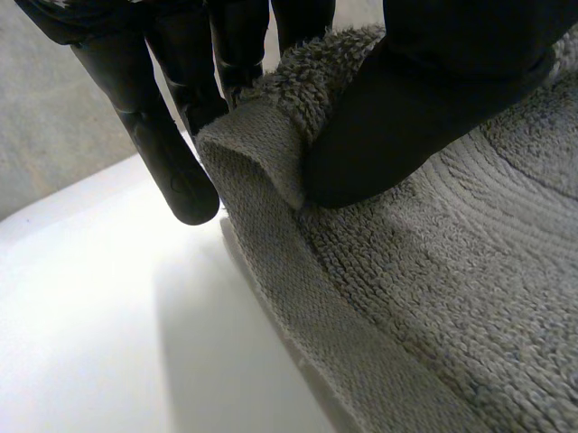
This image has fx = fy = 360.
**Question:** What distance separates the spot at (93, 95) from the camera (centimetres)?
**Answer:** ~49.6 cm

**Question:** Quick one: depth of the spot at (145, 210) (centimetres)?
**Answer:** ~35.2 cm

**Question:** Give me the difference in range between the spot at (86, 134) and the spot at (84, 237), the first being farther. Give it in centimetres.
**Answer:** ~16.1 cm

